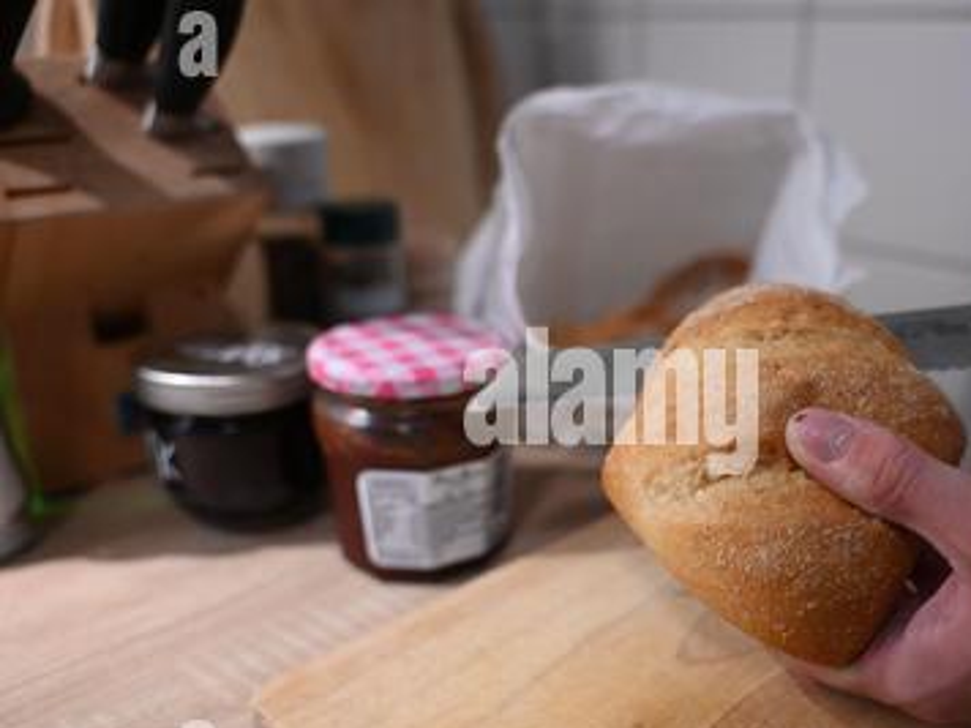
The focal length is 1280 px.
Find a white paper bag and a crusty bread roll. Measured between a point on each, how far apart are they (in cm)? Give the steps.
White paper bag: pixel (647, 200), depth ~ 63.1 cm
Crusty bread roll: pixel (773, 503), depth ~ 39.5 cm
Gap across the image ~ 14.1 cm
Depth gap = 63.1 - 39.5 = 23.6 cm
Total distance = sqrt(gap across the image**2 + depth gap**2) = sqrt(14.1**2 + 23.6**2) = 27.5 cm
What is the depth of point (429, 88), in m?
0.711
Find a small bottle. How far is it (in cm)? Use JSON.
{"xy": [290, 214], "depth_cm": 61.3}
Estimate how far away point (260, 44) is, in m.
0.619
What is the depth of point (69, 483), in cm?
53.1
